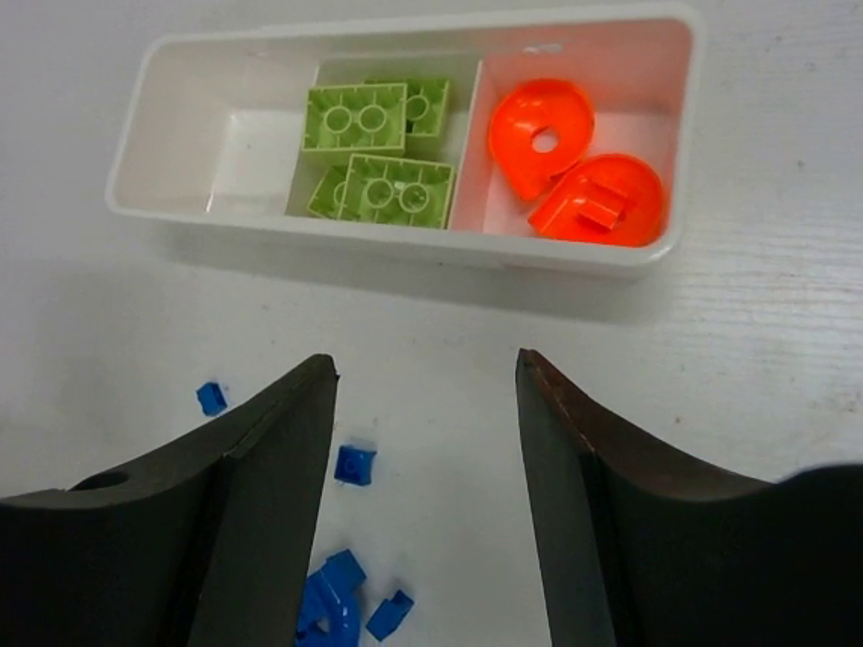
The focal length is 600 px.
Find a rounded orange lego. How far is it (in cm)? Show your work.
Location: (541, 126)
Endpoints: (500, 167), (581, 92)
Span in the image = sqrt((581 - 500)**2 + (167 - 92)**2) = 110 px
Actual span ~ 4.7 cm
Depth = focal length * actual span / span in the image = 600 * 4.7 / 110 = 25.6 cm
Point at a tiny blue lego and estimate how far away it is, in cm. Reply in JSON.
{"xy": [387, 617], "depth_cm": 25.3}
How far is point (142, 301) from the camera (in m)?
0.360
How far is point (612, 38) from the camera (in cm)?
22.8
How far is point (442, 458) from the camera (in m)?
0.274
